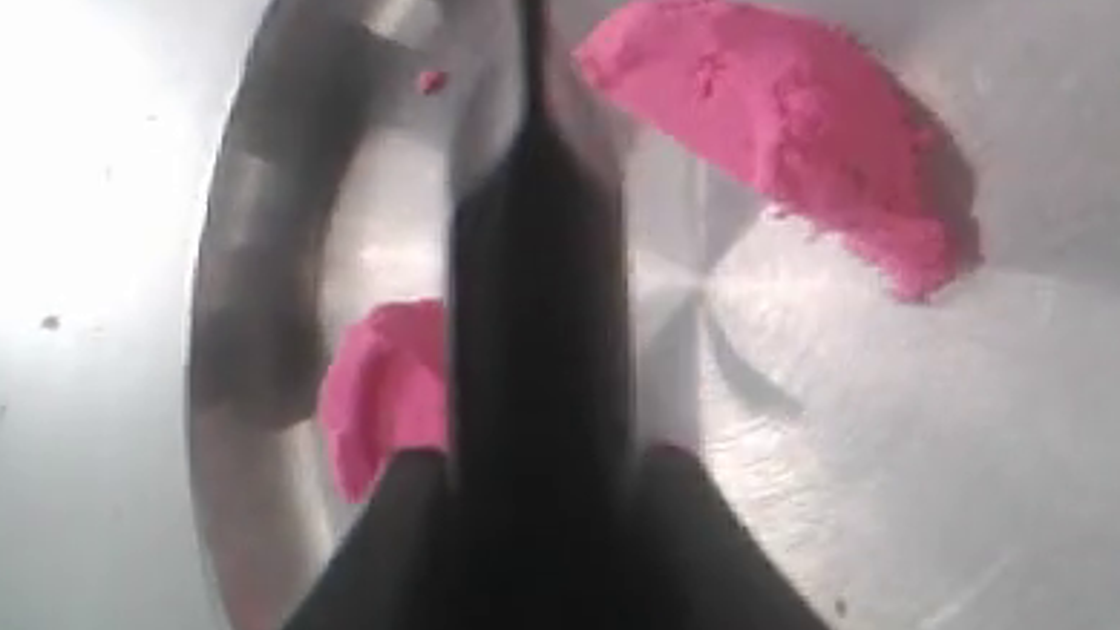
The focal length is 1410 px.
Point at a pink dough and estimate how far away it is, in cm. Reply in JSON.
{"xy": [773, 96], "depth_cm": 24.7}
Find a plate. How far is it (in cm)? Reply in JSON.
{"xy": [1098, 493], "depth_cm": 21.2}
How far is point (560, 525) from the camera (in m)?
0.11
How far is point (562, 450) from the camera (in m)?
0.11
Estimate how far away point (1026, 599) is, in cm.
21.4
